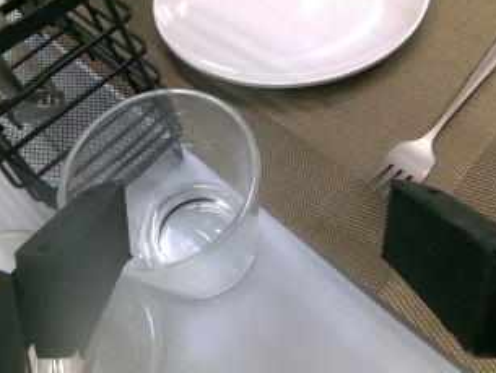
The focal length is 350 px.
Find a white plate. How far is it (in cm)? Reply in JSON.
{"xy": [265, 35], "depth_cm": 25.9}
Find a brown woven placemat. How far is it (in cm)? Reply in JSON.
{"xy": [330, 126], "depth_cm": 22.2}
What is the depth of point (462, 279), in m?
0.071
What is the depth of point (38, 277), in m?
0.064
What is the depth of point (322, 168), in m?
0.209
